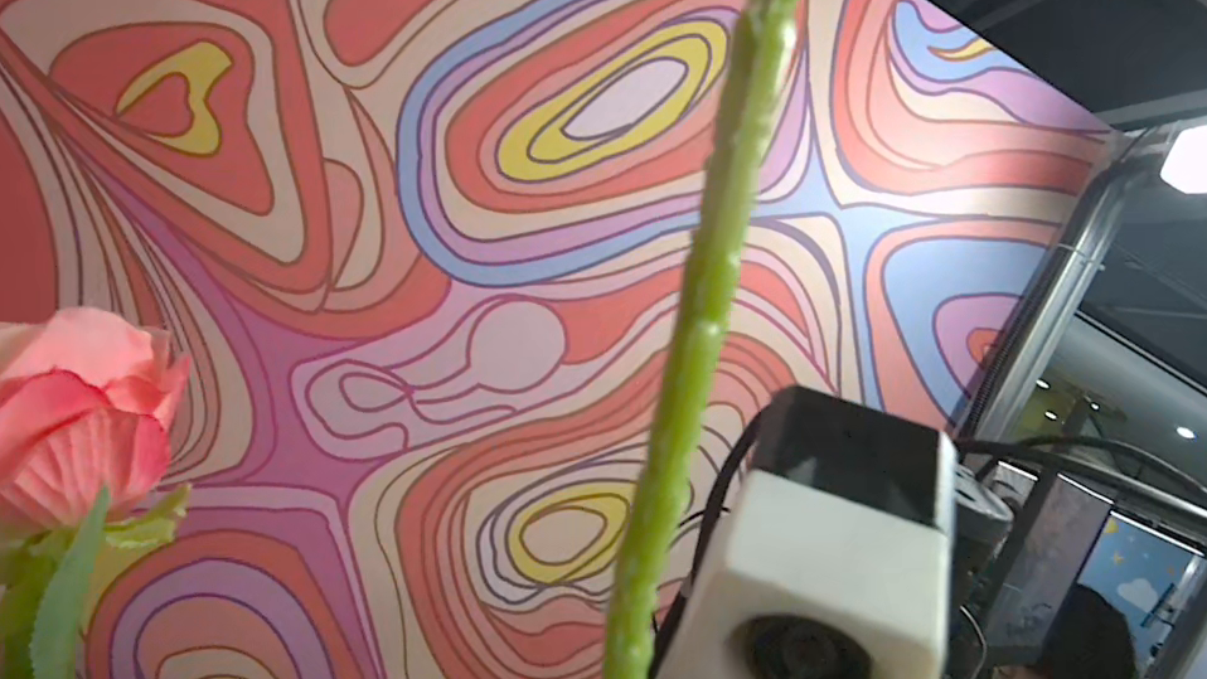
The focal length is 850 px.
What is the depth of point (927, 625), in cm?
13.2
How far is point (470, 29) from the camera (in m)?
0.758
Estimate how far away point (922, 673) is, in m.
0.136
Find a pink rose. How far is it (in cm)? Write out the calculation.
Location: (74, 384)
Edge pixels: (50, 318), (69, 525)
Apparent span = √((69 - 50)² + (525 - 318)²) = 208 px
Real span ≈ 5.1 cm
Depth = focal length × real span / apparent span = 850 × 5.1 / 208 = 20.8 cm
